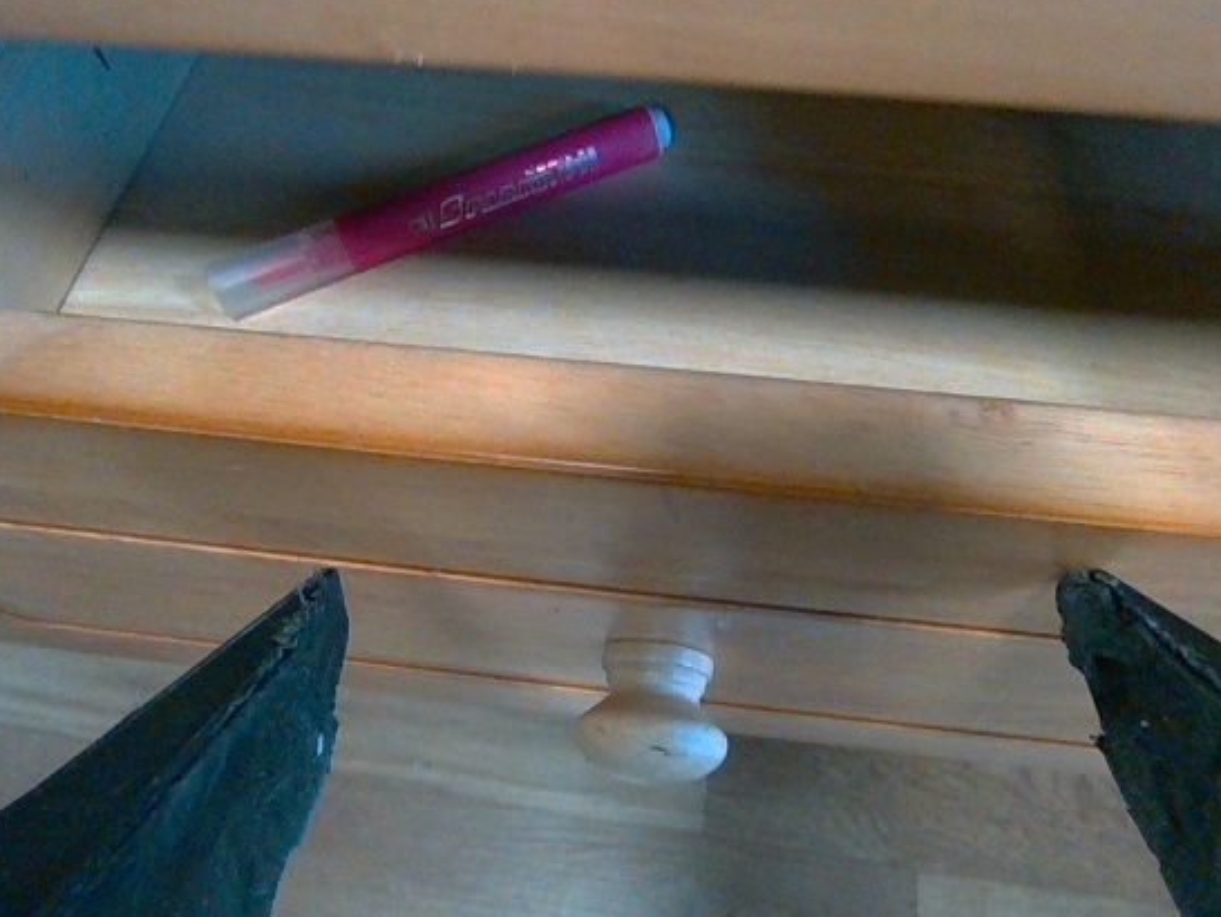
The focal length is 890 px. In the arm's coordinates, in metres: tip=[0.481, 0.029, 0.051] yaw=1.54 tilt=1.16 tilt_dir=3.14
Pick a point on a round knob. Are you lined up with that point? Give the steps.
Round knob: at (656, 705)
Going straight down, the gripper lands at: (690, 590)
Offset right in the image ≈ -0.004 m
Offset up in the image ≈ -0.002 m
Image right, in the arm's axes = (cos(yaw), sin(yaw)) = (cos(1.54), sin(1.54)) = (0.031, 1.000)
Image up, in the arm's axes = (-sin(yaw), cos(yaw)) = (-1.000, 0.031)
Move = offset right * image right + offset up * image up = -0.004 * (0.031, 1.000) + (-0.002) * (-1.000, 0.031) = (0.002, -0.004) m
New position = tip + move = (0.481, 0.029) + (0.002, -0.004) = (0.483, 0.025) m
Distance to move = sqrt(0.002^2 + (-0.004)^2) = 0.004 m
Lined up (within 0.02 m)? 0.004 < 0.02, so yes
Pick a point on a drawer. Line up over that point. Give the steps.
Drawer: at (620, 428)
Going straight down, the gripper lands at: (690, 590)
Offset right in the image ≈ -0.006 m
Offset up in the image ≈ 0.009 m
Image right, in the arm's axes = (cos(yaw), sin(yaw)) = (cos(1.54), sin(1.54)) = (0.031, 1.000)
Image up, in the arm's axes = (-sin(yaw), cos(yaw)) = (-1.000, 0.031)
Move = offset right * image right + offset up * image up = -0.006 * (0.031, 1.000) + 0.009 * (-1.000, 0.031) = (-0.009, -0.006) m
New position = tip + move = (0.481, 0.029) + (-0.009, -0.006) = (0.472, 0.023) m
Distance to move = sqrt((-0.009)^2 + (-0.006)^2) = 0.011 m
Lined up to begin with (within 0.02 m)? 0.011 < 0.02, so yes
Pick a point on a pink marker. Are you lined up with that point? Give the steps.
Pink marker: at (439, 211)
Going straight down, the gripper lands at: (690, 590)
Offset right in the image ≈ -0.059 m
Offset up in the image ≈ 0.133 m
Image right, in the arm's axes = (cos(yaw), sin(yaw)) = (cos(1.54), sin(1.54)) = (0.031, 1.000)
Image up, in the arm's axes = (-sin(yaw), cos(yaw)) = (-1.000, 0.031)
Move = offset right * image right + offset up * image up = -0.059 * (0.031, 1.000) + 0.133 * (-1.000, 0.031) = (-0.135, -0.055) m
New position = tip + move = (0.481, 0.029) + (-0.135, -0.055) = (0.346, -0.026) m
Distance to move = sqrt((-0.135)^2 + (-0.055)^2) = 0.146 m
Lined up (within 0.02 m)? 0.146 >= 0.02, so no
